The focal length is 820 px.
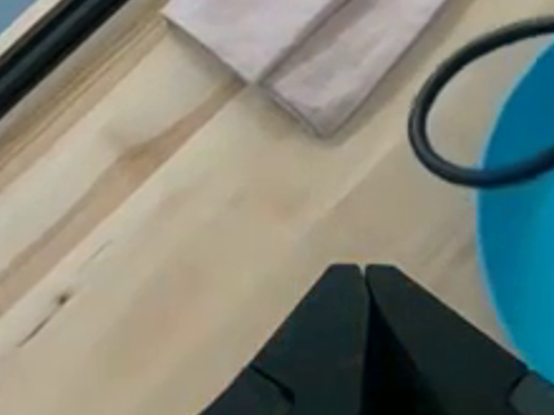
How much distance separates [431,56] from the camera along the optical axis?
462 mm

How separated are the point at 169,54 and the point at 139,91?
0.096 ft

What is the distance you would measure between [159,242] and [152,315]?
41 millimetres

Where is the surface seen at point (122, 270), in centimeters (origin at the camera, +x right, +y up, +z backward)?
(-8.7, -3.5, -46.5)

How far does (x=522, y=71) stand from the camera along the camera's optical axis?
450 mm

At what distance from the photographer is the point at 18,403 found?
1.501 feet

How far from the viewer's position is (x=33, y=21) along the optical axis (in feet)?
1.640

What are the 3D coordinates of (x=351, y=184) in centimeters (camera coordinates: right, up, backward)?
(4.2, 1.3, -45.3)

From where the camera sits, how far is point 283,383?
7.1 centimetres

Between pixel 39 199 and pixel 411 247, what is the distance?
0.716 feet

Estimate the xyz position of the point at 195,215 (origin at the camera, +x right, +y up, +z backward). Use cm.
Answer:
(-4.6, -0.4, -46.5)

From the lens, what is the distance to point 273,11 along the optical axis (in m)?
0.466

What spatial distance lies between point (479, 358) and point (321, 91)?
15.32 inches

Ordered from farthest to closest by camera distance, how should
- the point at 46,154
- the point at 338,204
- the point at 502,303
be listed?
the point at 46,154 → the point at 338,204 → the point at 502,303

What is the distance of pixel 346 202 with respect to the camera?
451mm

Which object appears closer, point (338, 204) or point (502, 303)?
point (502, 303)

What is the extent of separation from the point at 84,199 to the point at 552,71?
27.1 cm

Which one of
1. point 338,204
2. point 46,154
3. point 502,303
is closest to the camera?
point 502,303

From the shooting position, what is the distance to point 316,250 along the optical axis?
1.470ft

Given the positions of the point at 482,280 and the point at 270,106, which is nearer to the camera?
the point at 482,280

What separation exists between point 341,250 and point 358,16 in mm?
137

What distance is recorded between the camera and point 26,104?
0.500 m
